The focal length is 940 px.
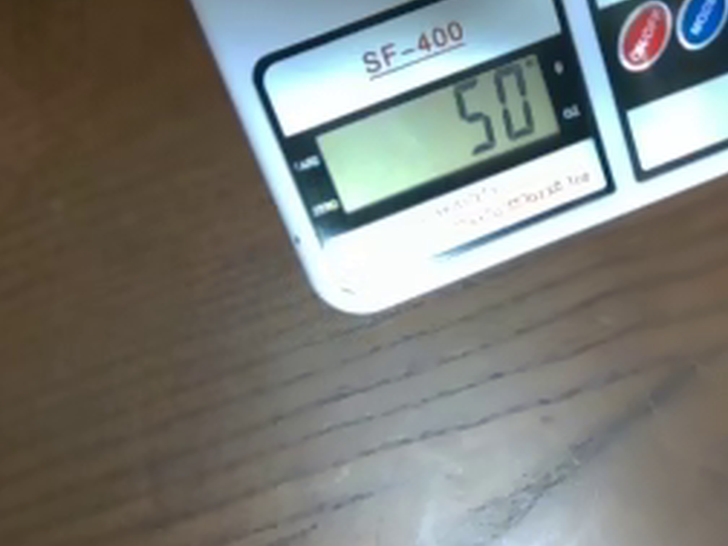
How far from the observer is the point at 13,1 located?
0.711 ft

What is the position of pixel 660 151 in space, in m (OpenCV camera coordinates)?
(0.069, -0.028, 0.214)

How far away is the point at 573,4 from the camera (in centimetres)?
20.2

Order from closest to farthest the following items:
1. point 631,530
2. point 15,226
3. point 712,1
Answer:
point 712,1
point 15,226
point 631,530

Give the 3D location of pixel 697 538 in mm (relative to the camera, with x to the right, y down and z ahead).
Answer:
(93, 74, 249)

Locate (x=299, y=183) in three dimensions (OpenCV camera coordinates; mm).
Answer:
(-13, -19, 207)

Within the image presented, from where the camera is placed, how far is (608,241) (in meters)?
0.233

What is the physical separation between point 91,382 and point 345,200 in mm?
78

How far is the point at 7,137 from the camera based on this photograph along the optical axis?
0.222m

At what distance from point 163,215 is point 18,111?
0.125 feet

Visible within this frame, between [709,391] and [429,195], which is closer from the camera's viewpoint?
[429,195]

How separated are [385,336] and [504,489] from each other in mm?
53

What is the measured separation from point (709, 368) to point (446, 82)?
106 mm

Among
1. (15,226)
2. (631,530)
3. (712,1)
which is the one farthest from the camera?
(631,530)

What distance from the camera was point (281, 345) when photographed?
0.233m

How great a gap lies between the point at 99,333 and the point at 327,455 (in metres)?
0.063

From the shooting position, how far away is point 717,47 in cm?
20.8

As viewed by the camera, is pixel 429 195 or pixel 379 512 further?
pixel 379 512

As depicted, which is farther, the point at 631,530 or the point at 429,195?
the point at 631,530

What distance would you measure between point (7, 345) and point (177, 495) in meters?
0.054

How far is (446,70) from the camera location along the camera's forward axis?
20.4 cm

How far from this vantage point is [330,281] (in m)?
0.214

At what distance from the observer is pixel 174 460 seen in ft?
0.777
